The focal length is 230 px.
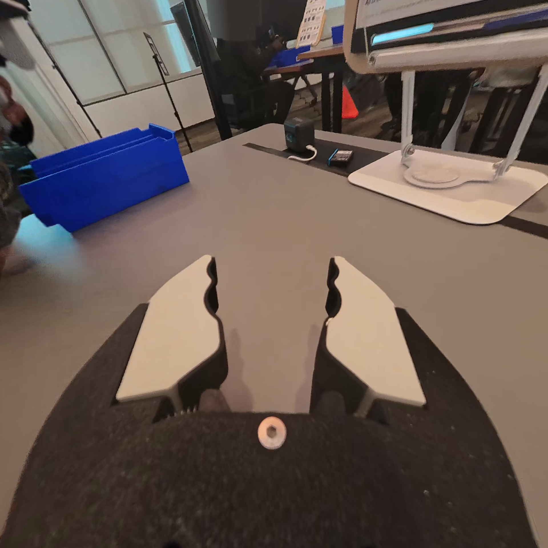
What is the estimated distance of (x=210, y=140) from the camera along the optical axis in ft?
12.360

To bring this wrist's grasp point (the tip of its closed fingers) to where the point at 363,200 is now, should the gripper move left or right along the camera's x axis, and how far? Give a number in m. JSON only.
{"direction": "right", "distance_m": 0.139}

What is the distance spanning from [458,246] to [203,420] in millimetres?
308

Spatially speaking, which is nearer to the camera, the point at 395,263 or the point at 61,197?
the point at 395,263

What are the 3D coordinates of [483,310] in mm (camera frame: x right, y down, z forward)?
(183, 32, 201)

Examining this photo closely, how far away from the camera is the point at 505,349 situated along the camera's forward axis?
17.6cm

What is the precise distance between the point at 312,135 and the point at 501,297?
479 mm

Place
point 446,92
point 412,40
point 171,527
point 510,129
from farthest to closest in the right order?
point 446,92 → point 510,129 → point 412,40 → point 171,527

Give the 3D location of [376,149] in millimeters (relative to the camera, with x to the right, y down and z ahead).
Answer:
(216, -262, 483)

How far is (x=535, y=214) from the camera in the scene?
0.885ft

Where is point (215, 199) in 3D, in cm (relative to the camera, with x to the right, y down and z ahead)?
(-11.4, -14.7, 45.0)

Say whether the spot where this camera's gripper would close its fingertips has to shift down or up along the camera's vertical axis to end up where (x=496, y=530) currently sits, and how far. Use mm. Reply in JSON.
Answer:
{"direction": "down", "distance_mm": 55}

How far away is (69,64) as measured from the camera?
333.9 centimetres

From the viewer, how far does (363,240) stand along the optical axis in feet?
0.959

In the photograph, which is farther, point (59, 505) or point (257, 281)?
point (257, 281)

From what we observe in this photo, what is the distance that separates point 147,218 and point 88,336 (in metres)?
0.256

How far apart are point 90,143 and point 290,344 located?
67.8 centimetres

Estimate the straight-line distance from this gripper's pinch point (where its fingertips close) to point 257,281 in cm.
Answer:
13.4

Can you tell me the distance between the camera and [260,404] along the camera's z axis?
18.0 centimetres

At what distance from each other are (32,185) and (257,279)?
42.2cm

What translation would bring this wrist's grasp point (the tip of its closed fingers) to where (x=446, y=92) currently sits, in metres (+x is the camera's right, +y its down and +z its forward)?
(1.343, -1.402, 1.649)

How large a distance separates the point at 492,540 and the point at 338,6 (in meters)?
6.947

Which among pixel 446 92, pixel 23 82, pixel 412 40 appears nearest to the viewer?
pixel 412 40

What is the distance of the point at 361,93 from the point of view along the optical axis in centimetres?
233.1

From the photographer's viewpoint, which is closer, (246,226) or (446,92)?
(246,226)

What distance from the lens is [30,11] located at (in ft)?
9.665

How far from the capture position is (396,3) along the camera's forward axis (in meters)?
0.263
